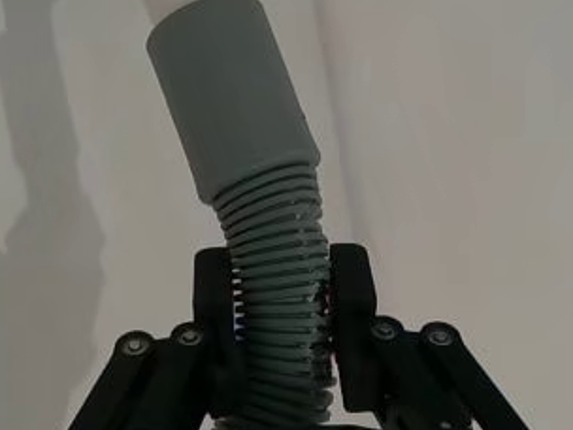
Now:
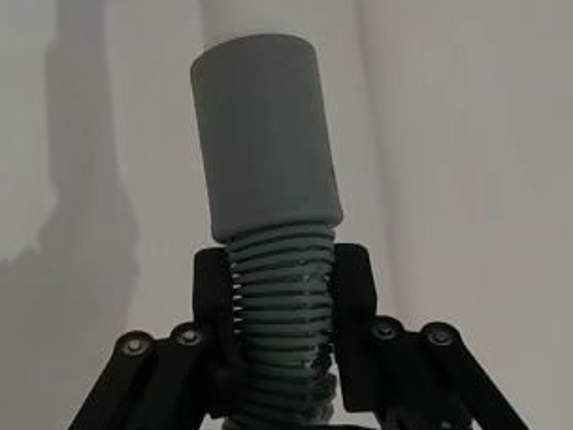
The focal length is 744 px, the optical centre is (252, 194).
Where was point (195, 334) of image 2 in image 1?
on the gripper
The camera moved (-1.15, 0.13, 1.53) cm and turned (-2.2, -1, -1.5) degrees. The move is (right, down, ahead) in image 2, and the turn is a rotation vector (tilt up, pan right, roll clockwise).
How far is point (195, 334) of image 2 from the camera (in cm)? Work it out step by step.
In image 1: it moves with the camera, so can't triangulate
Depth ≈ 15.7 cm
